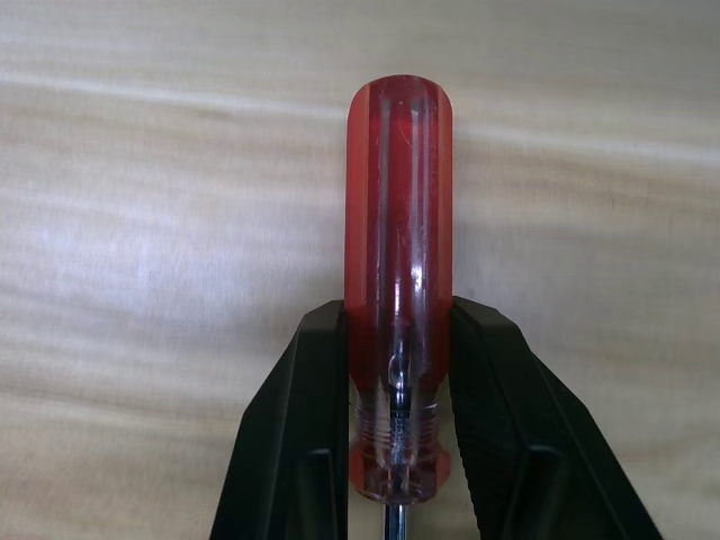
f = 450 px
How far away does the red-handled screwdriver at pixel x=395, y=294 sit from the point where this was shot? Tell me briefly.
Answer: The distance from the camera to the red-handled screwdriver at pixel x=395, y=294 is 89 mm.
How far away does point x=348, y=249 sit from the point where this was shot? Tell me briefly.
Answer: The distance from the camera to point x=348, y=249 is 96 mm.
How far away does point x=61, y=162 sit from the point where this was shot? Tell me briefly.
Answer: The distance from the camera to point x=61, y=162 is 116 mm.
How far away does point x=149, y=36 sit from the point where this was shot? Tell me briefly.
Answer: The distance from the camera to point x=149, y=36 is 119 mm.
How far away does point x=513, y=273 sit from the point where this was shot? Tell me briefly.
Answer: The distance from the camera to point x=513, y=273 is 110 mm.
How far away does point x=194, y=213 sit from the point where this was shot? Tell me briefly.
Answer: The distance from the camera to point x=194, y=213 is 114 mm.
